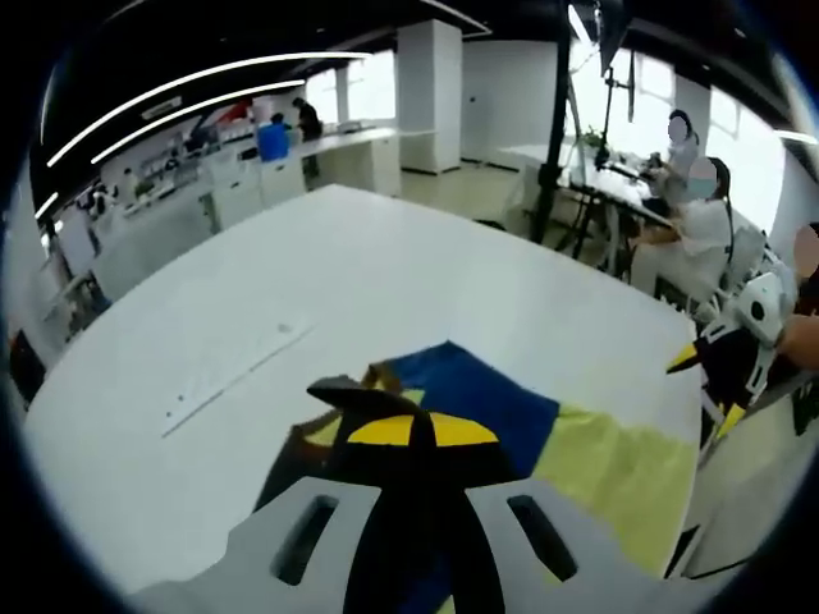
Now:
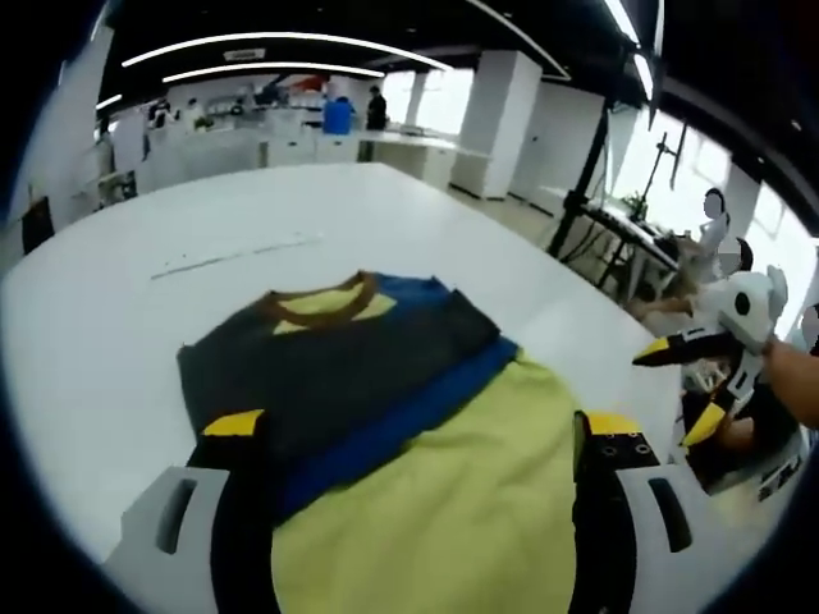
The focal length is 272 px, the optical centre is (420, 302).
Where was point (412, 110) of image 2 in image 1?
[342, 107]
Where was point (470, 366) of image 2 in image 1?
[522, 442]
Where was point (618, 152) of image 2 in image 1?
hidden
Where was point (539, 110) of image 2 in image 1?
[469, 71]
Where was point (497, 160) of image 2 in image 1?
[441, 132]
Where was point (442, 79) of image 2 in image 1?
[363, 68]
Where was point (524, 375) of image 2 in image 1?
[570, 426]
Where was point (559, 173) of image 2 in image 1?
[508, 127]
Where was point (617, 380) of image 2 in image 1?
[646, 379]
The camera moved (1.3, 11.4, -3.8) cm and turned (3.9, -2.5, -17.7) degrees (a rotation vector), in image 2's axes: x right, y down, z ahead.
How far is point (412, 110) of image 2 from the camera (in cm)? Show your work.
In image 1: (342, 107)
Lens distortion: too large to triangulate
Depth ~ 488.4 cm
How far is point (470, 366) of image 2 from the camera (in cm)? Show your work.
In image 1: (522, 442)
Lens distortion: too large to triangulate
Depth ~ 24.5 cm
